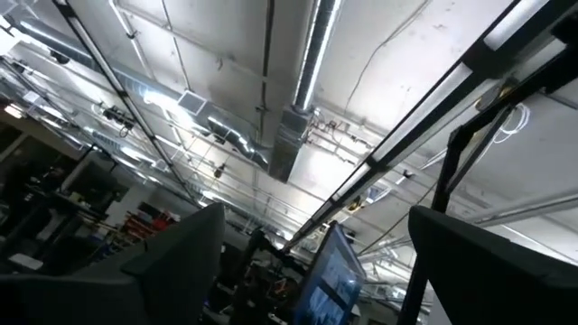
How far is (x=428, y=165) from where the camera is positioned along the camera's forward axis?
8.454 feet

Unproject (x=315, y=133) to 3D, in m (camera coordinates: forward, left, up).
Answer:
(2.864, -0.234, 0.312)

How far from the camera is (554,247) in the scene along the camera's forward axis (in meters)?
2.734

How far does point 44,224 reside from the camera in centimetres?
293.6

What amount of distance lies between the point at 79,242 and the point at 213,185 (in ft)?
6.945

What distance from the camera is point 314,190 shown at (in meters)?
3.871

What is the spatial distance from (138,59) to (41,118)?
10.020 feet

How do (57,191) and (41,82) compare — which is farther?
(41,82)

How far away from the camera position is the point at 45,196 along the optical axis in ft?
9.401

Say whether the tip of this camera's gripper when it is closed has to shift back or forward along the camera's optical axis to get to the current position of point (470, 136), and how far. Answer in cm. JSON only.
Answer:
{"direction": "forward", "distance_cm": 72.5}

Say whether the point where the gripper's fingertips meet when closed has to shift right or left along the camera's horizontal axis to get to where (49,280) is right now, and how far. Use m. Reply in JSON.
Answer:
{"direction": "left", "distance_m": 0.043}

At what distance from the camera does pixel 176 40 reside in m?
2.632

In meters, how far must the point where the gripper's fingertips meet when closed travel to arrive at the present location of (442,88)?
1.345

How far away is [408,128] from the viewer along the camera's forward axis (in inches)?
57.36

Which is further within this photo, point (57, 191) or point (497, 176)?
point (57, 191)

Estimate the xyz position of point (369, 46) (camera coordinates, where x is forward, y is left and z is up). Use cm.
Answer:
(183.3, -49.2, 74.7)

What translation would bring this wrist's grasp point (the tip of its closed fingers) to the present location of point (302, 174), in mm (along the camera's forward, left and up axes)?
(3591, -121, -102)

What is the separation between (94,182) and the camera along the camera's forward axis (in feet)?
10.392

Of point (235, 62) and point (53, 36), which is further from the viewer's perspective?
point (53, 36)

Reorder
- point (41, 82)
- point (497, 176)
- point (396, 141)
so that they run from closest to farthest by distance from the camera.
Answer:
1. point (396, 141)
2. point (497, 176)
3. point (41, 82)

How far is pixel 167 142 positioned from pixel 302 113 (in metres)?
2.779

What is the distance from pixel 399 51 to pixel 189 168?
3.851 m

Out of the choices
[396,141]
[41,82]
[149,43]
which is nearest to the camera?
[396,141]

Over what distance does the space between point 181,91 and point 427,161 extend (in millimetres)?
2685

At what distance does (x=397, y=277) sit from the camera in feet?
13.856

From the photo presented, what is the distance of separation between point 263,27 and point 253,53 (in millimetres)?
308

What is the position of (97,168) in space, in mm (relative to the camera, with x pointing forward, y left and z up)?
(3216, 2159, -36)
